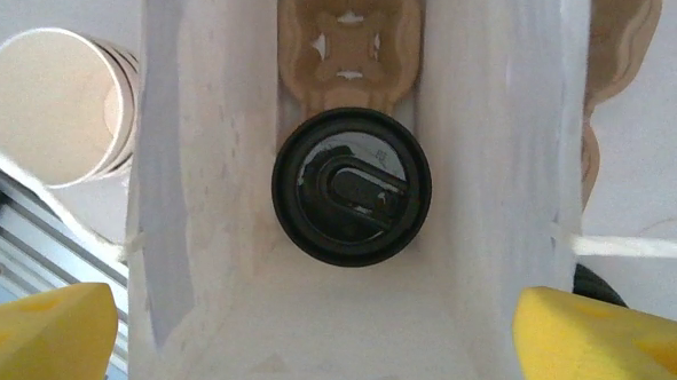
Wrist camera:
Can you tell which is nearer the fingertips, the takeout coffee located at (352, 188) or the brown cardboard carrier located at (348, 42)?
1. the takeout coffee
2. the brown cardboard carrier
1
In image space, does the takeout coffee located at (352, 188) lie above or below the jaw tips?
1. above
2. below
1
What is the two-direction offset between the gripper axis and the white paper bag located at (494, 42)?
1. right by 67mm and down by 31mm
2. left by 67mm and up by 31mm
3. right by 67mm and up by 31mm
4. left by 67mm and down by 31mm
3
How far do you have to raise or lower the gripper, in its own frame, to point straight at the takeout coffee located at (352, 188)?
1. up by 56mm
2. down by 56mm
2
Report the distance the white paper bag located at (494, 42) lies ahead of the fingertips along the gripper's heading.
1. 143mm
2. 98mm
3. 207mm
2
